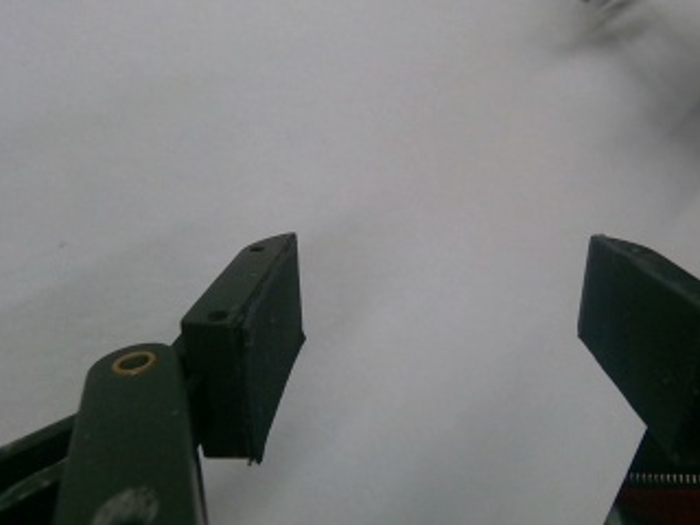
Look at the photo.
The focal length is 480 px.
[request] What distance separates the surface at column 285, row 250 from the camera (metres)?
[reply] Somewhere near 0.094 m.
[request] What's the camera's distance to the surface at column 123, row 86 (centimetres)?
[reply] It's roughly 17.1 cm from the lens.
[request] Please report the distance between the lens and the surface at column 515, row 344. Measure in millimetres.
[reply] The depth is 180 mm.
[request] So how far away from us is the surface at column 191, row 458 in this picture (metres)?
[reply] Looks like 0.053 m.
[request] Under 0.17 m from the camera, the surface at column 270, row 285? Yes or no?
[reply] Yes
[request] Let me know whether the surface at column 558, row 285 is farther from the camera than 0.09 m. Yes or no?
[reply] Yes
